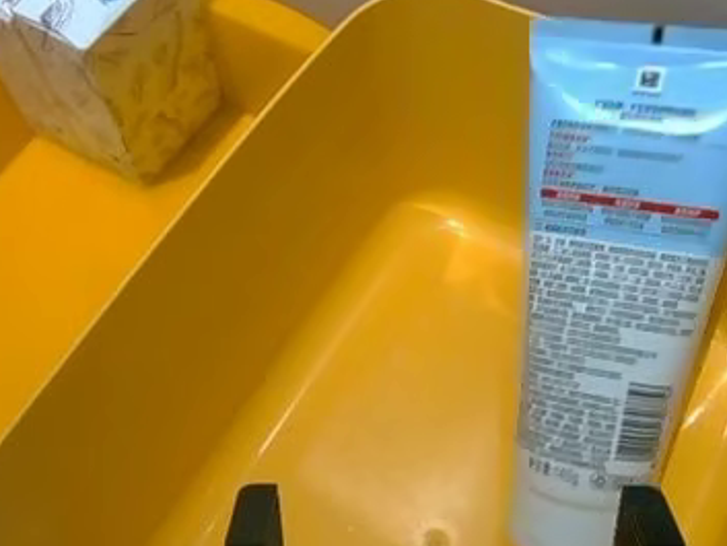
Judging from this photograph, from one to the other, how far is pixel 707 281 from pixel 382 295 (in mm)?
161

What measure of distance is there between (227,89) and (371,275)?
0.117 metres

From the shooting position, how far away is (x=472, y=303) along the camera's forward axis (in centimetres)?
35.1

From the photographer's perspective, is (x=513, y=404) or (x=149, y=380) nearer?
(x=149, y=380)

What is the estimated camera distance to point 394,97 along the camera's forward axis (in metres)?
0.316

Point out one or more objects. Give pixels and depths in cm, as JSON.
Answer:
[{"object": "tube", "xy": [622, 248], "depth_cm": 22.5}]

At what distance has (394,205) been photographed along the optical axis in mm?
369

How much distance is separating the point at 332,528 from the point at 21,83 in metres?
0.233

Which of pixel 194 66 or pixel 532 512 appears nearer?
pixel 532 512

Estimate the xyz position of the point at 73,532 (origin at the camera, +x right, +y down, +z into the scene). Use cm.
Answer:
(-9.3, 8.3, 25.7)

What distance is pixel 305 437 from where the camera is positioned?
13.13 inches

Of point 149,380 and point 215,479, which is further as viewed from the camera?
point 215,479

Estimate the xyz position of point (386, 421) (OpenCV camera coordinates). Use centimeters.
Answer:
(1.0, 6.2, 33.3)

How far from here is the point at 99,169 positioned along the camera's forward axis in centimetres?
40.1

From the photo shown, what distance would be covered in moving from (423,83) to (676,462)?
0.179m

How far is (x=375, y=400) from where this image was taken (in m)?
0.338

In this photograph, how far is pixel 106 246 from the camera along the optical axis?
384 millimetres

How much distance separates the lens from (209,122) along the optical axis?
0.406 meters
